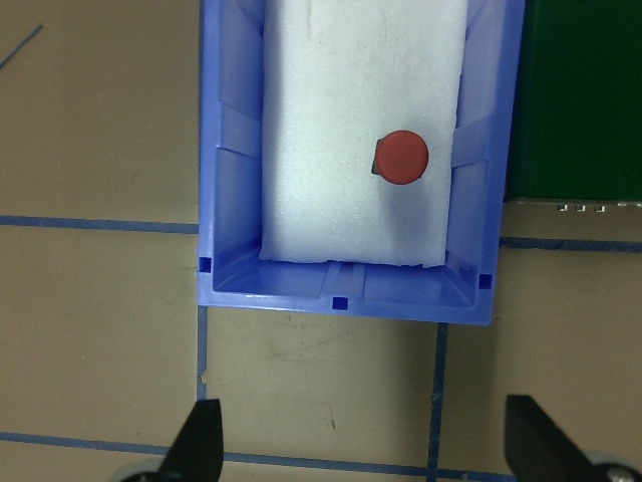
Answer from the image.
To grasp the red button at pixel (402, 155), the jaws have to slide right.
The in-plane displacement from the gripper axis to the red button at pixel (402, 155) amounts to 0.042 meters right and 0.100 meters up.
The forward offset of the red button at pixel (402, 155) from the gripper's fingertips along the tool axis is 0.181 meters.
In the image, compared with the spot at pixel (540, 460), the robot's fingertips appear higher.
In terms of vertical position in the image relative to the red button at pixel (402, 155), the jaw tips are further down.
